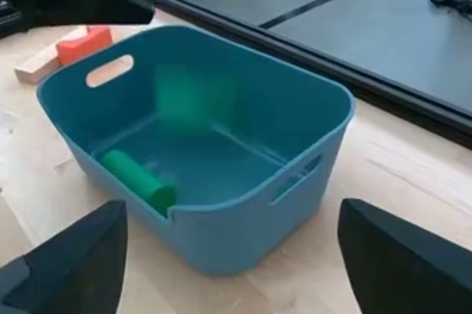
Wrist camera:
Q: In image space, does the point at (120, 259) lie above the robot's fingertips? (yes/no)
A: No
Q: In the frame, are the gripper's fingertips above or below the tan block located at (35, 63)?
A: Below
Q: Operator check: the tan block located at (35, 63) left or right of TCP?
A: Left
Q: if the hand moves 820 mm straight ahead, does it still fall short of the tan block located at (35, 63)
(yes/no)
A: No
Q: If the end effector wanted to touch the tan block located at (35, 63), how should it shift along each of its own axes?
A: Left by 179 mm, then down by 42 mm, then forward by 402 mm
